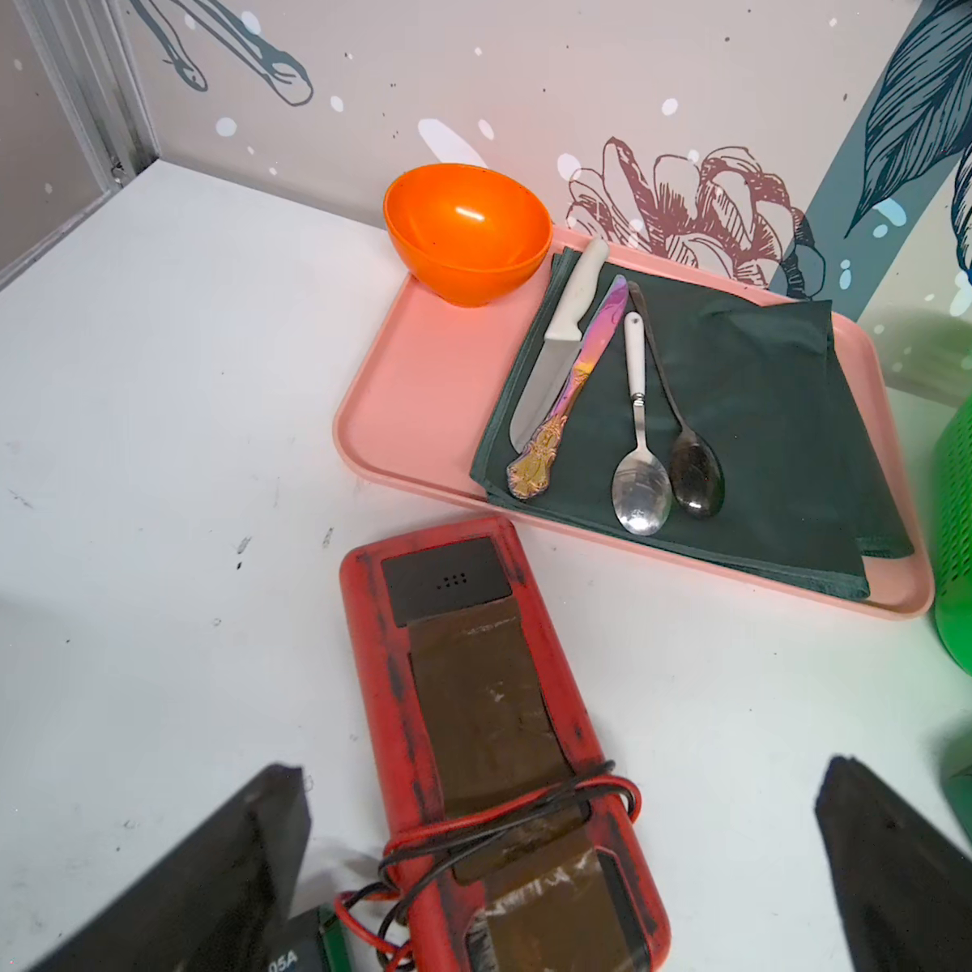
Operator: Side offset from my fingertips to the red multimeter at (471,714)? Answer in meters. Count left as positive.
Robot: 0.038
